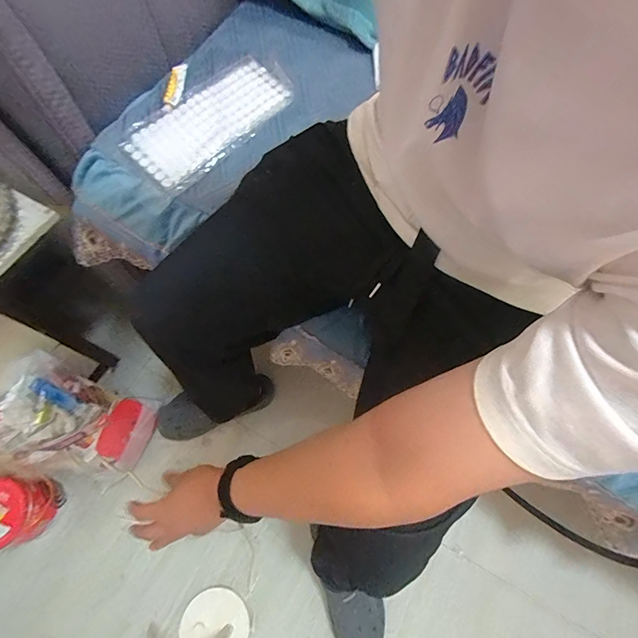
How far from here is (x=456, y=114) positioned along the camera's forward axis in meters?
0.225

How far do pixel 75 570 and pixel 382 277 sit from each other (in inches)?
35.06

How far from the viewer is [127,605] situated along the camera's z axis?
773mm

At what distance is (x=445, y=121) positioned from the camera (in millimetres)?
227

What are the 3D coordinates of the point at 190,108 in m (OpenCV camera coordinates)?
(-0.213, -0.348, 0.607)

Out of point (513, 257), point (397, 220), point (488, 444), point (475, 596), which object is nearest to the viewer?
point (488, 444)

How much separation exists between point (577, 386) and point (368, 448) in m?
0.162

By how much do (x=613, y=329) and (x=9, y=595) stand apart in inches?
44.71

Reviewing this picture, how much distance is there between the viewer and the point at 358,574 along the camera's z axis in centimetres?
68.3

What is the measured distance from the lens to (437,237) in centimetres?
40.4

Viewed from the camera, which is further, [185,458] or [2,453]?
[185,458]

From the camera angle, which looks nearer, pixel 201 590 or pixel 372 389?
pixel 372 389

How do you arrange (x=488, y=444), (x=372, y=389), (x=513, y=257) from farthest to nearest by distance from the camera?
1. (x=372, y=389)
2. (x=513, y=257)
3. (x=488, y=444)

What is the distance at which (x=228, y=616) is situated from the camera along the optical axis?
0.754 m

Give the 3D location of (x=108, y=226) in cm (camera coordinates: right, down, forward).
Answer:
(-33.3, -14.5, 58.0)

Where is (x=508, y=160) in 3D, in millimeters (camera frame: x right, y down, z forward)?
(102, -85, 196)

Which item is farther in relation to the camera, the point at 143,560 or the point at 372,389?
the point at 143,560

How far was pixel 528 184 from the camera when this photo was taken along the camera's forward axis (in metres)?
0.194

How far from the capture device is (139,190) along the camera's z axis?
1.874ft

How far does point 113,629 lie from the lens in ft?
2.484

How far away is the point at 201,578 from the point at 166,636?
0.373ft

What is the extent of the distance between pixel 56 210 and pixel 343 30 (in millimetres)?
620

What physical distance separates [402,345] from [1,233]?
586mm
